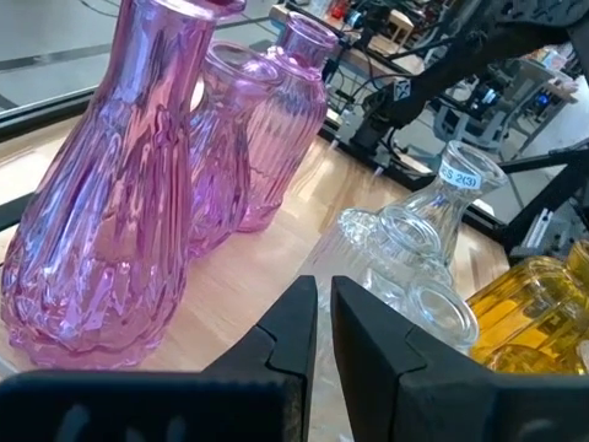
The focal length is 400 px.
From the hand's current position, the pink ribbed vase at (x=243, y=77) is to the left.
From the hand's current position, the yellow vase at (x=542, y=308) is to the right.
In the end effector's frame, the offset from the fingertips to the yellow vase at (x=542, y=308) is 0.114 m to the right, 0.050 m down and 0.073 m forward.
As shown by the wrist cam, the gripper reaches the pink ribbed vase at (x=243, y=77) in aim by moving up.
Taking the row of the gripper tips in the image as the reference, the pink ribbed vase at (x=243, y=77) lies above it.
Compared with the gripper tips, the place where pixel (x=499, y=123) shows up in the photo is higher.
